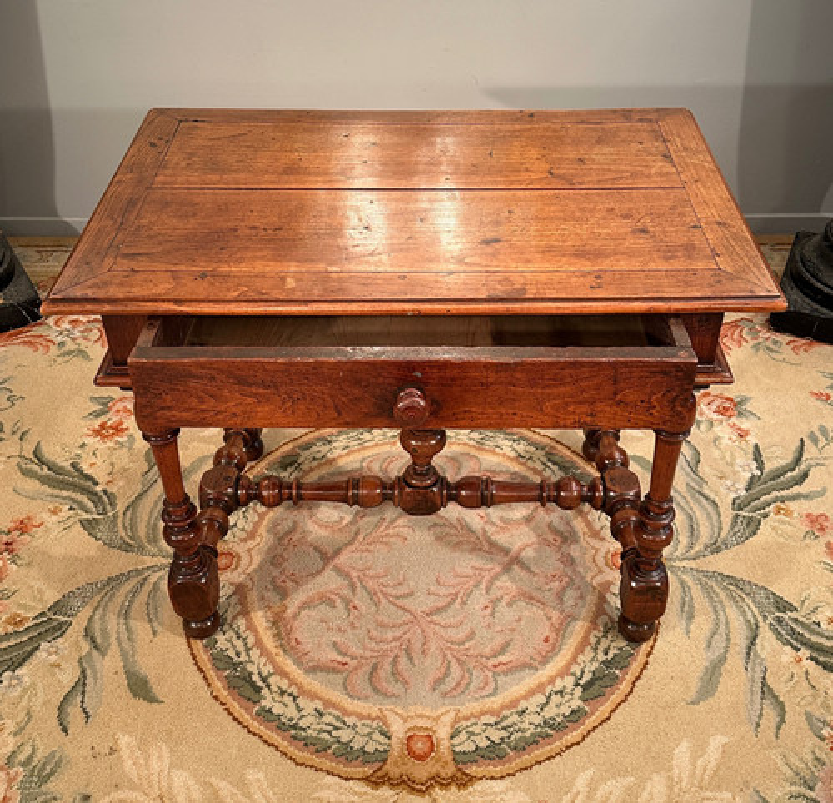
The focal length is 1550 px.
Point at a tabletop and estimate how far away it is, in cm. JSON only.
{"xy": [415, 219], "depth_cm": 228.6}
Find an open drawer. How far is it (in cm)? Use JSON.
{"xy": [418, 360], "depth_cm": 210.2}
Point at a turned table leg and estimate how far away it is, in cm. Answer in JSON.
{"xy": [650, 545], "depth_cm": 229.6}
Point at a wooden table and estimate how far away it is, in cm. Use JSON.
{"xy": [415, 305], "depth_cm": 211.3}
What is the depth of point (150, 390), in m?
2.13
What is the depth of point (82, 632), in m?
2.43
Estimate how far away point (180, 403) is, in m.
2.14
